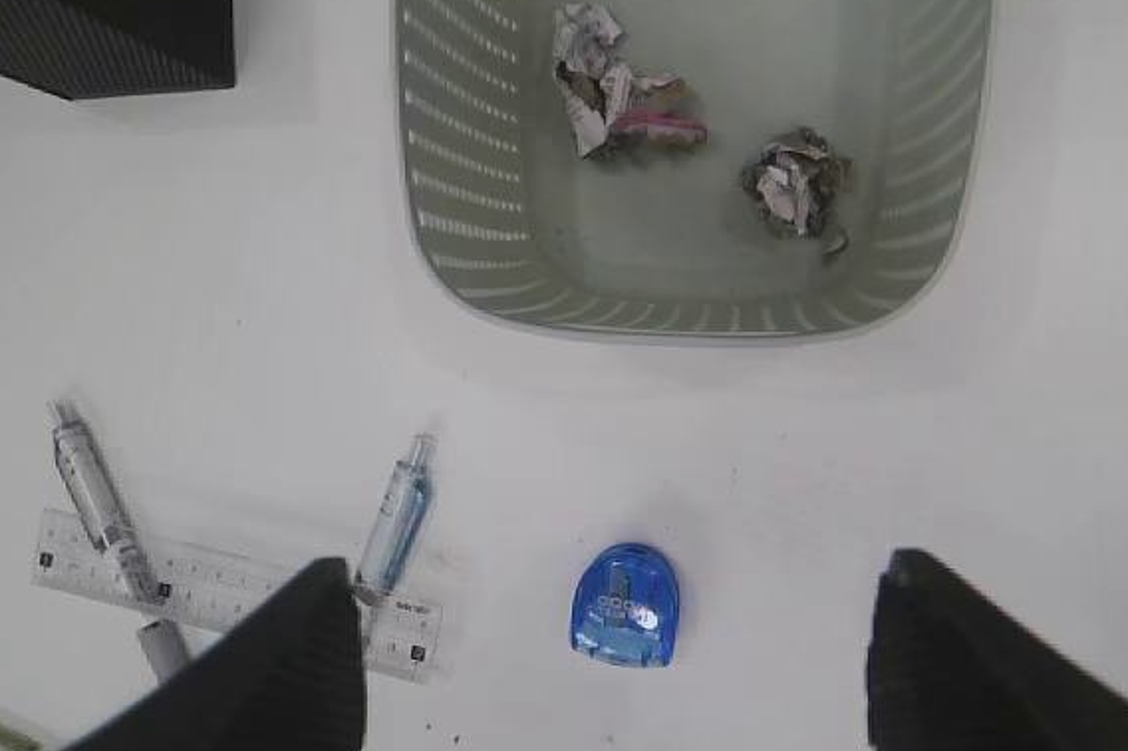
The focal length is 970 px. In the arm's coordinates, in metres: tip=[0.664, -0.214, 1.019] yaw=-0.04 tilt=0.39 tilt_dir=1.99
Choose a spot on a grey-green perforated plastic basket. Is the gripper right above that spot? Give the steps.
Grey-green perforated plastic basket: pixel (856, 38)
Going straight down, the gripper lands at: (712, 400)
Error right in the image ≈ 0.047 m
Error up in the image ≈ 0.123 m
Image right, in the arm's axes = (cos(yaw), sin(yaw)) = (cos(-0.04), sin(-0.04)) = (0.999, -0.040)
Image up, in the arm's axes = (-sin(yaw), cos(yaw)) = (0.040, 0.999)
Move = error right · image right + error up · image up = 0.047 · (0.999, -0.040) + 0.123 · (0.040, 0.999) = (0.052, 0.121) m
Target = tip + move = (0.664, -0.214) + (0.052, 0.121) = (0.716, -0.093) m
Length of the move = √(0.052² + 0.121²) = 0.132 m
Lined up (within 0.02 m)? 0.132 ≥ 0.02, so no
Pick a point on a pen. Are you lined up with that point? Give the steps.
Pen: pixel (80, 459)
Going straight down, the gripper lands at: (712, 400)
Error right in the image ≈ -0.240 m
Error up in the image ≈ -0.026 m
Image right, in the arm's axes = (cos(yaw), sin(yaw)) = (cos(-0.04), sin(-0.04)) = (0.999, -0.040)
Image up, in the arm's axes = (-sin(yaw), cos(yaw)) = (0.040, 0.999)
Move = error right · image right + error up · image up = -0.240 · (0.999, -0.040) + (-0.026) · (0.040, 0.999) = (-0.241, -0.016) m
Target = tip + move = (0.664, -0.214) + (-0.241, -0.016) = (0.423, -0.230) m
Length of the move = √((-0.241)² + (-0.016)²) = 0.242 m
Lined up (within 0.02 m)? 0.242 ≥ 0.02, so no
